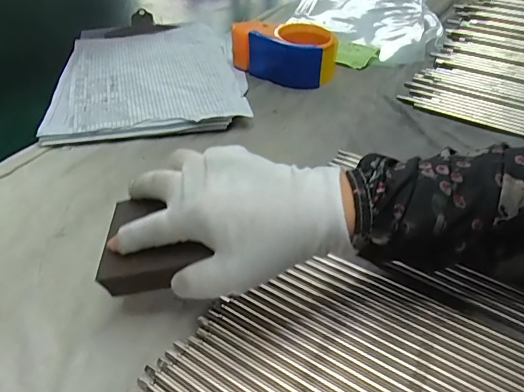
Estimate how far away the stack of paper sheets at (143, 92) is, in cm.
58.8
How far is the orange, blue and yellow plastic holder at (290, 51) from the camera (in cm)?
58.9
